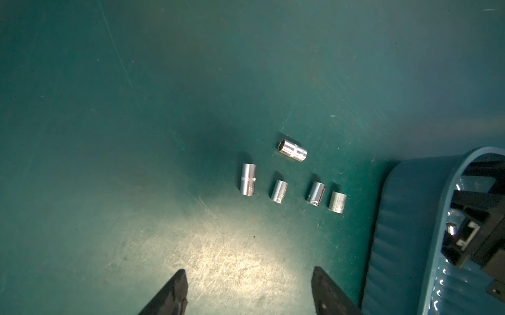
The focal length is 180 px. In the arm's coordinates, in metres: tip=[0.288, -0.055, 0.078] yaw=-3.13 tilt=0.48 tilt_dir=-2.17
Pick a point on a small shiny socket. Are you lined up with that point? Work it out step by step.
Small shiny socket: pixel (281, 185)
Going straight down, the gripper lands at: (230, 217)
Gap right in the picture: about 0.045 m
Gap up in the picture: about 0.025 m
Picture right, in the arm's axes = (cos(yaw), sin(yaw)) = (cos(-3.13), sin(-3.13)) = (-1.000, -0.012)
Picture up, in the arm's axes = (-sin(yaw), cos(yaw)) = (0.012, -1.000)
Move = gap right * picture right + gap up * picture up = 0.045 * (-1.000, -0.012) + 0.025 * (0.012, -1.000) = (-0.045, -0.026) m
New position = tip + move = (0.288, -0.055) + (-0.045, -0.026) = (0.243, -0.081) m
Length of the move = sqrt((-0.045)^2 + (-0.026)^2) = 0.052 m
Lined up (within 0.02 m)? 0.052 >= 0.02, so no
